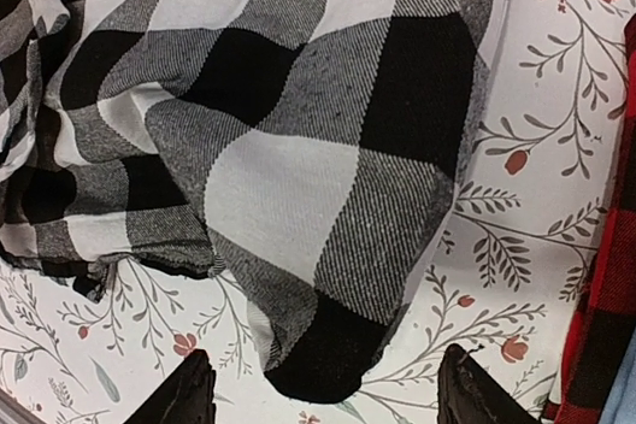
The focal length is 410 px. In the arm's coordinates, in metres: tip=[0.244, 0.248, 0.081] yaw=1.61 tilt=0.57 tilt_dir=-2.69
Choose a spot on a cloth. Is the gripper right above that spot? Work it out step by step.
Cloth: pixel (236, 60)
Spot straight below the gripper: (325, 368)
Error right in the image ≈ -0.039 m
Error up in the image ≈ 0.092 m
Image right, in the arm's axes = (cos(yaw), sin(yaw)) = (cos(1.61), sin(1.61)) = (-0.039, 0.999)
Image up, in the arm's axes = (-sin(yaw), cos(yaw)) = (-0.999, -0.039)
Move = error right × image right + error up × image up = -0.039 × (-0.039, 0.999) + 0.092 × (-0.999, -0.039) = (-0.090, -0.043) m
Target = tip + move = (0.244, 0.248) + (-0.090, -0.043) = (0.154, 0.205) m
Length of the move = √((-0.090)² + (-0.043)²) = 0.100 m
Lined up (within 0.02 m)? 0.100 ≥ 0.02, so no
